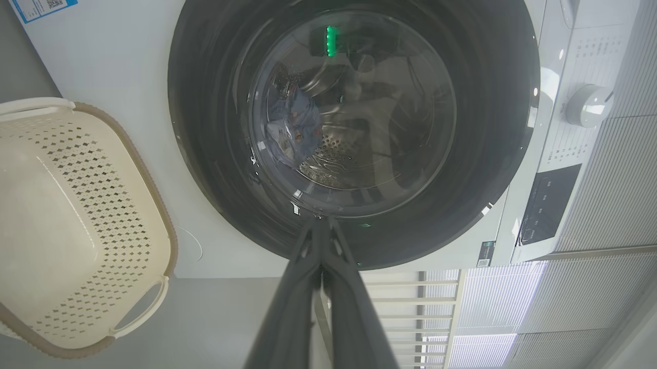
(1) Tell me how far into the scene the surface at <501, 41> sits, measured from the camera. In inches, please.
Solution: 10.8 inches
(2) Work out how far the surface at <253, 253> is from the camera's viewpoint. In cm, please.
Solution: 51.5 centimetres
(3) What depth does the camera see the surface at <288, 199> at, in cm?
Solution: 44.2 centimetres
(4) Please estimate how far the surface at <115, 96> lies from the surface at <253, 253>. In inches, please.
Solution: 14.0 inches
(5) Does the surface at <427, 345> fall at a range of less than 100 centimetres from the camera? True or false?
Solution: false
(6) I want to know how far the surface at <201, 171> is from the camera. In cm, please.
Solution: 38.6 centimetres
